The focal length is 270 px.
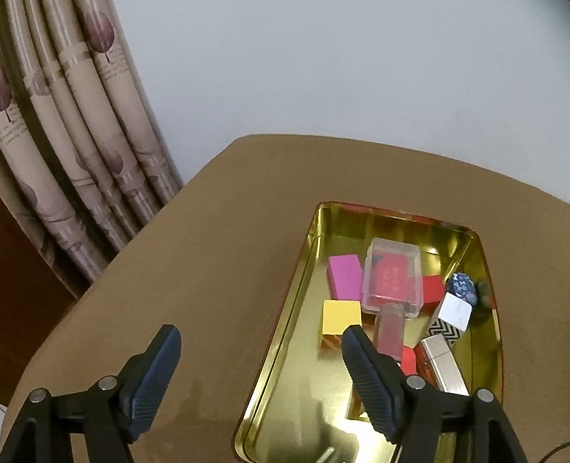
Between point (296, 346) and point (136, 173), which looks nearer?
point (296, 346)

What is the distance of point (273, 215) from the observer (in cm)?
35.9

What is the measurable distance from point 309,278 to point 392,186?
0.21 m

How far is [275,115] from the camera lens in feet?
1.82

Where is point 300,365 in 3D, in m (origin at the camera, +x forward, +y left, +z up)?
(0.207, -0.015, -0.112)

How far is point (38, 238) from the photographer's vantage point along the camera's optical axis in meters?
0.46

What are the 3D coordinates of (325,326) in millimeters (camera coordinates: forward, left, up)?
(193, -31, -71)

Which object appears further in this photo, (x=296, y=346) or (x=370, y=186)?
(x=370, y=186)

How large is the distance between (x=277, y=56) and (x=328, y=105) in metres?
0.14

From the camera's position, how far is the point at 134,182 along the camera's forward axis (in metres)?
0.68

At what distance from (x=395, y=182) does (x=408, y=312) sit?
0.800 feet

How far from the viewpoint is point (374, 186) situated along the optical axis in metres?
0.39

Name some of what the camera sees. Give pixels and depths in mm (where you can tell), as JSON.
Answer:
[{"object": "gold tin tray", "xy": [289, 402], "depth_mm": 184}, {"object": "yellow block", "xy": [341, 317], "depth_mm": 198}, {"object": "red insert", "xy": [393, 276], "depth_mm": 218}, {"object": "cable", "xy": [557, 449]}, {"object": "white block", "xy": [454, 311], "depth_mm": 189}, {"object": "pink block", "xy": [344, 277], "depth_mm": 244}]

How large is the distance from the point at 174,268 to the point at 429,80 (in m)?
0.52

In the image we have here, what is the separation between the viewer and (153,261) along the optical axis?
32.0 centimetres

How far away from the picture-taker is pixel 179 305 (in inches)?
10.51

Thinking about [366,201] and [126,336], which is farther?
[366,201]

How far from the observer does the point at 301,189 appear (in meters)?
0.40
